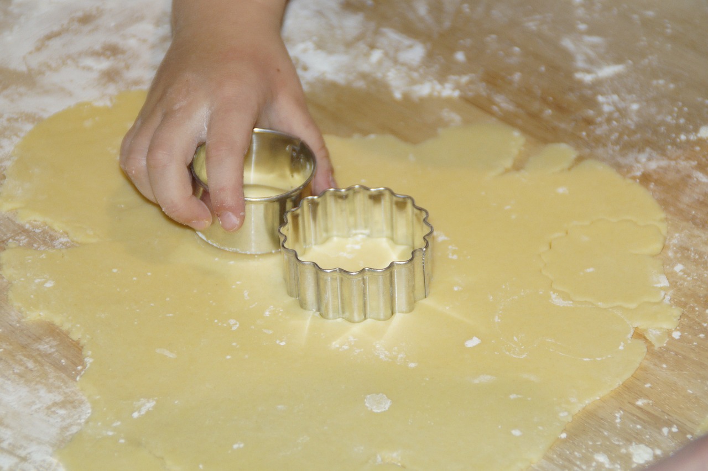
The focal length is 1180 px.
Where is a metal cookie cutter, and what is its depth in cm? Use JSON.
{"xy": [366, 280], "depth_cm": 45.7}
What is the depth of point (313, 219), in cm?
49.8
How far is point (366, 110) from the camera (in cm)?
58.6
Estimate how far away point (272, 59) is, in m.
0.531
